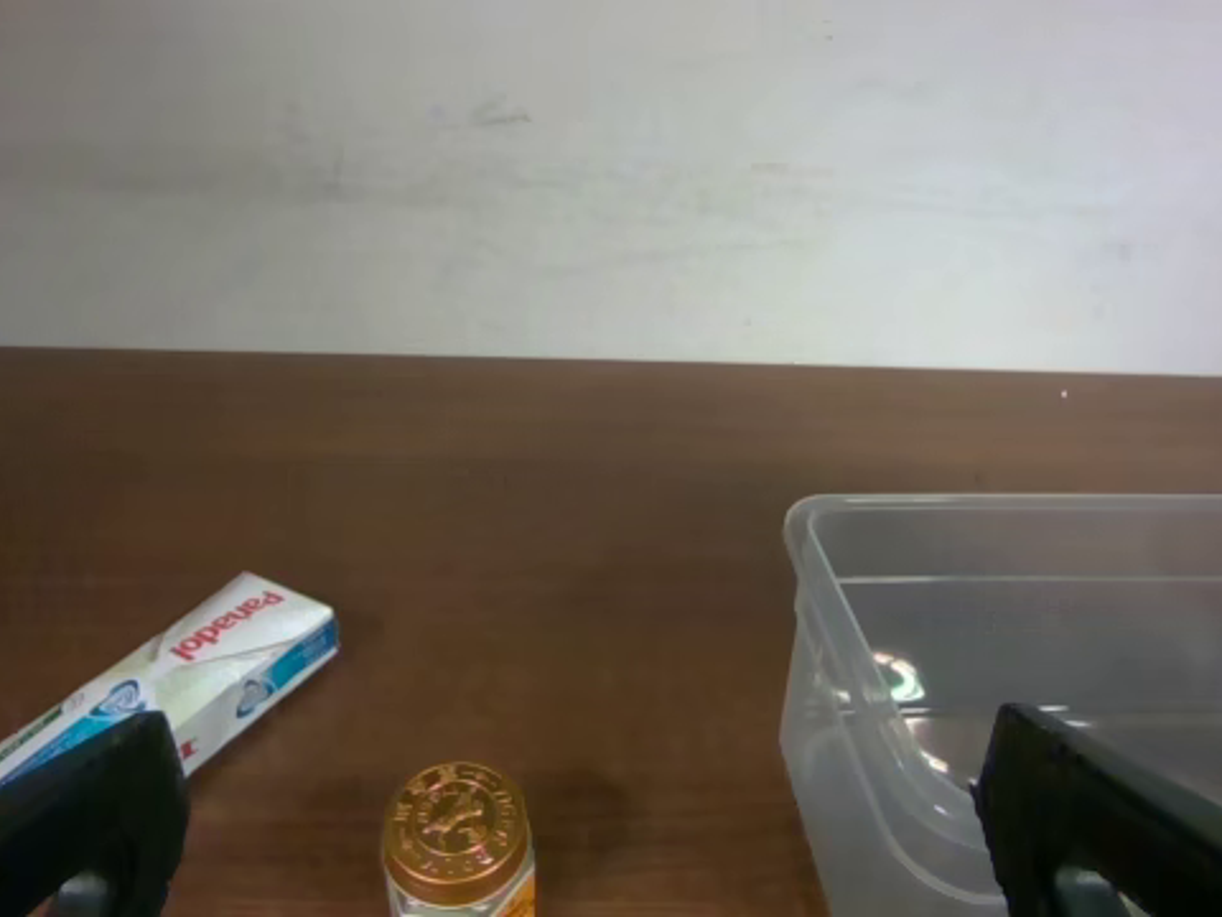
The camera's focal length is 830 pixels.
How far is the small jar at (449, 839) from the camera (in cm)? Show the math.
Actual size: about 4.0 cm
Endpoints: (383, 839), (530, 839)
Size in the image = 530 - 383 = 147 px
Depth = focal length * actual size / size in the image = 830 * 4.0 / 147 = 22.6 cm
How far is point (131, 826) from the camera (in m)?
0.08
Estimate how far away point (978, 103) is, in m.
0.57
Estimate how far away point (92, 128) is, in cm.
55.9
